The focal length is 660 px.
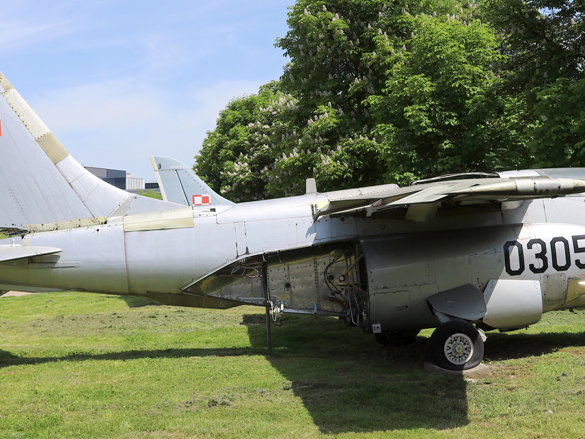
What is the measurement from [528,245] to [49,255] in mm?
8077

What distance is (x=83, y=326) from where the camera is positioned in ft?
56.9

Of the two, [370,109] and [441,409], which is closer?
[441,409]

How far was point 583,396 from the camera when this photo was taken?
8204mm

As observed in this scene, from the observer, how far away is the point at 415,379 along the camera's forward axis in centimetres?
981

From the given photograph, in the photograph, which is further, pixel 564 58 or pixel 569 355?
pixel 564 58

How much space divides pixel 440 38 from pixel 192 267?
14769mm

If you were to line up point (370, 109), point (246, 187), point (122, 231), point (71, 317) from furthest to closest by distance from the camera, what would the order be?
point (246, 187)
point (370, 109)
point (71, 317)
point (122, 231)

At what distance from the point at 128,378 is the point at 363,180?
57.1 ft

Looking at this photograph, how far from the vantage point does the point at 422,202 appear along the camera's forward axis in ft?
28.1

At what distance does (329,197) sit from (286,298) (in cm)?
195

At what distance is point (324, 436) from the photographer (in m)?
7.19

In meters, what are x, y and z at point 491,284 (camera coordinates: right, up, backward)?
(3.32, -1.07, -10.62)

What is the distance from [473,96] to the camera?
852 inches

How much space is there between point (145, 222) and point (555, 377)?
720 cm

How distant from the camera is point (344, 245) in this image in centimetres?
1145

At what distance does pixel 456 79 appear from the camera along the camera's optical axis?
849 inches

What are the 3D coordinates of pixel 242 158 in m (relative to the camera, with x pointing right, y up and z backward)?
(-3.22, 4.04, -44.48)

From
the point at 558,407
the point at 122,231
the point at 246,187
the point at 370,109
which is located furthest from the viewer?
the point at 246,187

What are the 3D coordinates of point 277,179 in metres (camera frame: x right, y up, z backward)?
(-0.64, 1.78, -29.90)

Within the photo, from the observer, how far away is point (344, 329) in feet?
50.4

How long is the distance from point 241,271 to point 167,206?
2039 millimetres

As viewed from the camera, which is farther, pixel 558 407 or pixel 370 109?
pixel 370 109
